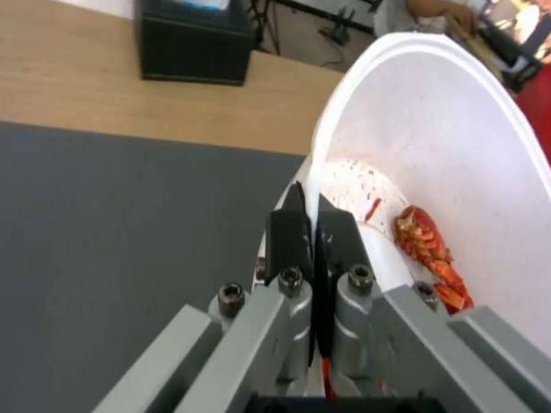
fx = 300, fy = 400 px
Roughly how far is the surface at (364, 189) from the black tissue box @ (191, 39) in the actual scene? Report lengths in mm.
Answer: Roughly 406 mm in a straight line.
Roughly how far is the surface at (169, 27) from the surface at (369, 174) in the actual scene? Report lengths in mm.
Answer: Roughly 405 mm in a straight line.
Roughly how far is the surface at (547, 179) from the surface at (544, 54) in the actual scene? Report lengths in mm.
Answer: Roughly 1506 mm in a straight line.
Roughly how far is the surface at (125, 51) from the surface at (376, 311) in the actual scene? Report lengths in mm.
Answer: Roughly 618 mm in a straight line.
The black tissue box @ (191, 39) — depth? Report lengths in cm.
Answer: Maybe 50.4 cm.
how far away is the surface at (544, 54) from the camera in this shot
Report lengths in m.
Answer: Close to 1.240 m.
